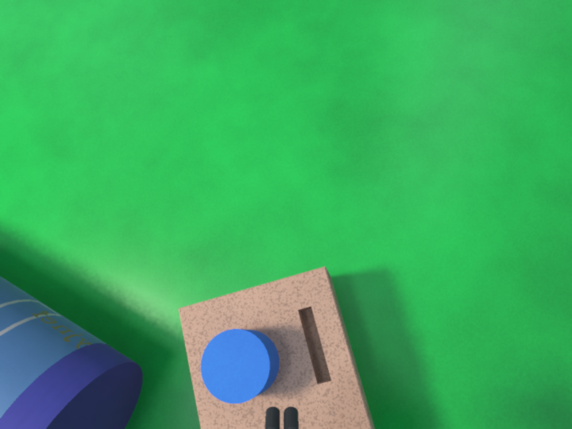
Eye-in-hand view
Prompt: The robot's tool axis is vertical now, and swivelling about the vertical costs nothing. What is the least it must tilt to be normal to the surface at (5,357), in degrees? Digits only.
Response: 40

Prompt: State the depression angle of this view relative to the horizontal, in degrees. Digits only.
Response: 73

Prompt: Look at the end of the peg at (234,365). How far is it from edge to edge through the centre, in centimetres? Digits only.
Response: 2.4

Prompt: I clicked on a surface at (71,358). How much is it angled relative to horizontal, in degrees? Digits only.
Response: 62

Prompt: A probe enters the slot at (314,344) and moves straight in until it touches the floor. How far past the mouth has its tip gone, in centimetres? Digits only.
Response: 0.8

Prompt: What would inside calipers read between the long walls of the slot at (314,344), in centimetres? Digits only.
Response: 0.5

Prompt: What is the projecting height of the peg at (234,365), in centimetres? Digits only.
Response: 1.9

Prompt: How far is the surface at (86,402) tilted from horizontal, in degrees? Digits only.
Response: 90

